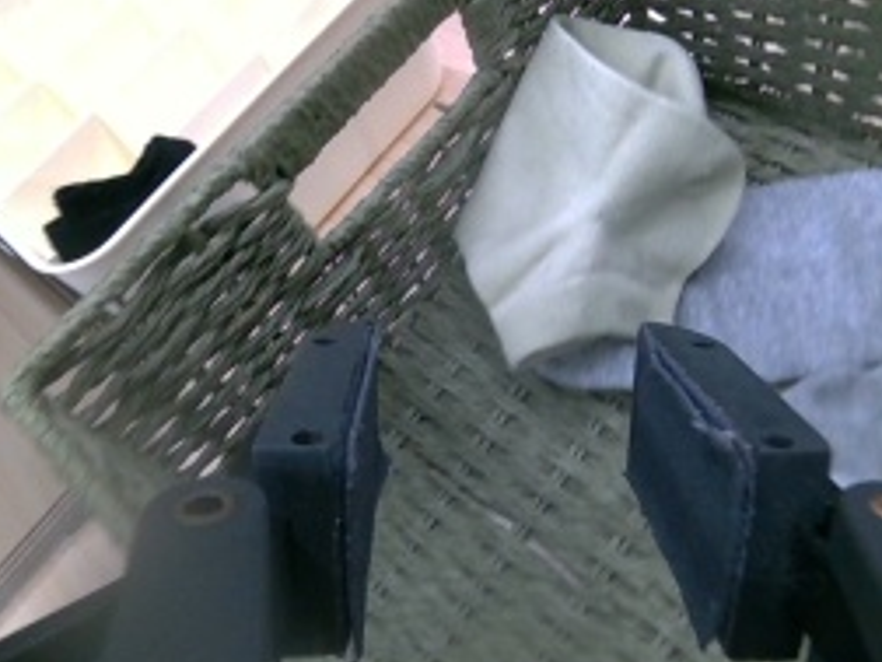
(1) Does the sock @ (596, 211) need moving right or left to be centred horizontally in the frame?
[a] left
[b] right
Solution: [a] left
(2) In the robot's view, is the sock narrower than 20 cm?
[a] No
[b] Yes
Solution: [b] Yes
